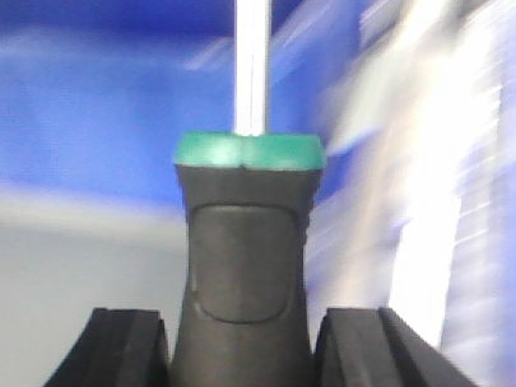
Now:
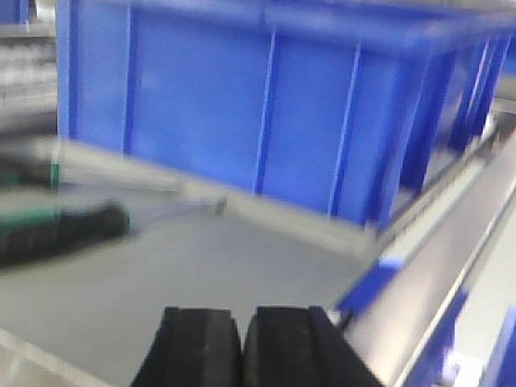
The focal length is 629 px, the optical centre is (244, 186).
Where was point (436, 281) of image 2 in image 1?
[362, 270]
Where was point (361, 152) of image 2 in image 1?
hidden
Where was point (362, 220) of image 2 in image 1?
hidden
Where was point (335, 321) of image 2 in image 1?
hidden
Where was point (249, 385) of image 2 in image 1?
on the gripper
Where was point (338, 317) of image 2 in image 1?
hidden
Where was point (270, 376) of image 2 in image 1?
on the gripper
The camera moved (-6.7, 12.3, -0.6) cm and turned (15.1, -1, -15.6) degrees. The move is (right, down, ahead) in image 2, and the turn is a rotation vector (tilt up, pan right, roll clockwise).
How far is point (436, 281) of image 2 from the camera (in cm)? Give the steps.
In image 1: (362, 270)
Lens distortion: small
Without the rotation = (362, 270) rotated by (-15.1, 1, 15.6) degrees = (330, 482)
Shift in y = 482 − 281 = 201 px
Pixels from centre = 482 − 186 = 296 px
Depth = (focal length × move down − pixels from centre × move ahead) ÷ shift = (629 × 12.3 − 296 × (-0.6)) ÷ 201 = (7736.7 − (-177.6)) ÷ 201 = 7914.3 ÷ 201 = 39.4 cm
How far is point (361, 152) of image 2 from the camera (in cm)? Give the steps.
In image 1: hidden, so can't triangulate
Depth ≈ 45.4 cm
